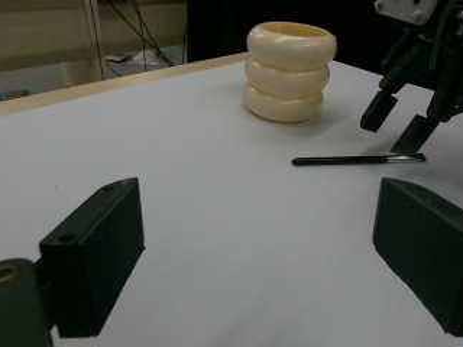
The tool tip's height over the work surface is 10.2 cm.
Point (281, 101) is 3.0 cm above the work surface.
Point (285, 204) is 0.0 cm above the work surface.
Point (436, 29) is 13.4 cm above the work surface.
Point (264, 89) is 4.0 cm above the work surface.
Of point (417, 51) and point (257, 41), point (417, 51) is higher.
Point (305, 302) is 0.0 cm above the work surface.
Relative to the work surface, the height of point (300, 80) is 5.8 cm.
